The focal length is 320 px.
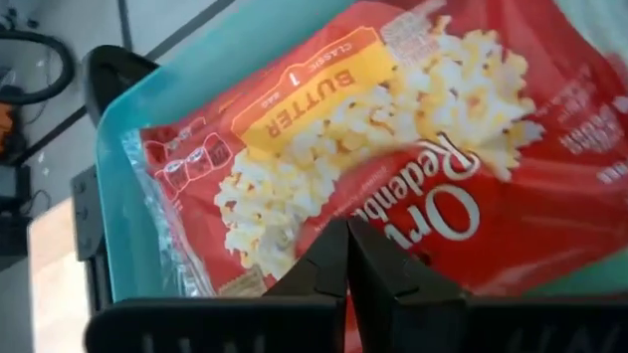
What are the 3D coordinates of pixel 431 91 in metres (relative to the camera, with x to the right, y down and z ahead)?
(0.039, -0.028, 0.106)

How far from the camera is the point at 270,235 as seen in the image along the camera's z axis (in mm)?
117

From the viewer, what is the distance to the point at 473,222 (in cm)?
9.9

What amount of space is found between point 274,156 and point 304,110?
2.0cm

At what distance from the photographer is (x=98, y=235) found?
0.21 meters

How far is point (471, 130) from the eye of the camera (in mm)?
101

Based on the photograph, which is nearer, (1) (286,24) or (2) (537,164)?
(2) (537,164)

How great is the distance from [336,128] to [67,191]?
2249mm

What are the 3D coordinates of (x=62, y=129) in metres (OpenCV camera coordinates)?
(-1.516, -0.282, 1.939)

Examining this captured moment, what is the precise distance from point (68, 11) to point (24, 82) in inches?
22.17

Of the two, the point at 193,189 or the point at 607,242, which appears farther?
the point at 193,189

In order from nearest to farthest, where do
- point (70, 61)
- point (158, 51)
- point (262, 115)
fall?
point (262, 115), point (158, 51), point (70, 61)

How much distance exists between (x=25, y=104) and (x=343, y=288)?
8.977 feet

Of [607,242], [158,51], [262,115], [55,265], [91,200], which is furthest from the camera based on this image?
[158,51]

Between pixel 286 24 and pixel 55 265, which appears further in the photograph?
pixel 55 265

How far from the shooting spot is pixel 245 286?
118 mm

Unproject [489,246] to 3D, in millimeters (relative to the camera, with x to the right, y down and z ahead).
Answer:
(54, 21, 98)

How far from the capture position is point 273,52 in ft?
0.44

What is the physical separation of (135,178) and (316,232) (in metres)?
0.09

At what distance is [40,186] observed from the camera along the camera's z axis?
195.8 centimetres

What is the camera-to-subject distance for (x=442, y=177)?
10.1 cm

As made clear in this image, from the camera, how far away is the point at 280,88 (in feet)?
0.40

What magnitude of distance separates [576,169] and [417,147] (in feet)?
0.15
